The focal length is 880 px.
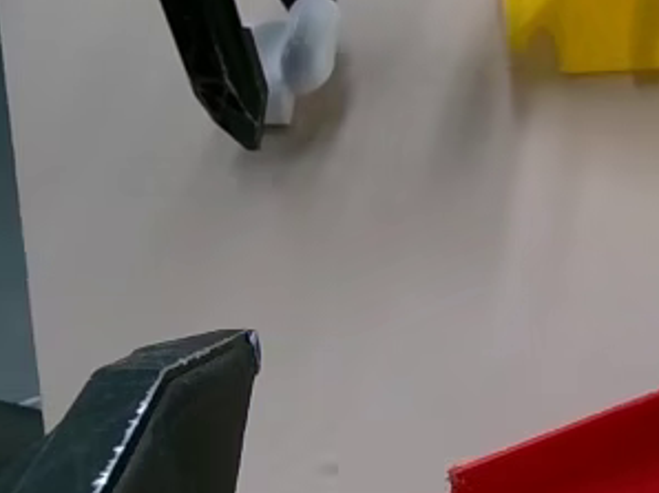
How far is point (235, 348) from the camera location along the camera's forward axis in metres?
0.10

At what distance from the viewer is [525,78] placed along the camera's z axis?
0.36 meters

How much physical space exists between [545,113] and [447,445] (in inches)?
6.05

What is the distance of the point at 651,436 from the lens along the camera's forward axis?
9.39 inches

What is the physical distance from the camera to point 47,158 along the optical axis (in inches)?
14.57

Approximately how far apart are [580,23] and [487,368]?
0.479 feet

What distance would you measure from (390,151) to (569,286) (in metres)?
0.09

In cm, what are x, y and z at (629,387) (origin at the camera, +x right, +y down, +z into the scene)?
(9.4, 4.4, 26.2)

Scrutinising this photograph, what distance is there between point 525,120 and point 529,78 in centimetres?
2.6

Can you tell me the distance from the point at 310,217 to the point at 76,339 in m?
0.09

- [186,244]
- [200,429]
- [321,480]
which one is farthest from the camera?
[186,244]

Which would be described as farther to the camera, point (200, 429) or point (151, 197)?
point (151, 197)

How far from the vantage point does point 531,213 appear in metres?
0.32

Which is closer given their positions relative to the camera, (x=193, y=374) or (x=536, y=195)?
(x=193, y=374)

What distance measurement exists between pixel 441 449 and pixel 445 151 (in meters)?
0.13

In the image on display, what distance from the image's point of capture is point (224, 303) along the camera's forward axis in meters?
0.31

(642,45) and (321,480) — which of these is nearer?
(321,480)

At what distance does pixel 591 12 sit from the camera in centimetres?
32.9

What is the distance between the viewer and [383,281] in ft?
1.00

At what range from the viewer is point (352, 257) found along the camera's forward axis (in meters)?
0.31

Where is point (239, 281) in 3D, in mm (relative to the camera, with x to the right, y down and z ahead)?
(-30, 13, 313)

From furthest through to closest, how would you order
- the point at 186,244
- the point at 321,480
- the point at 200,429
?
the point at 186,244 > the point at 321,480 > the point at 200,429

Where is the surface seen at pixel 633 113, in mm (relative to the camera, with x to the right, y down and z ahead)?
(122, -54, 342)
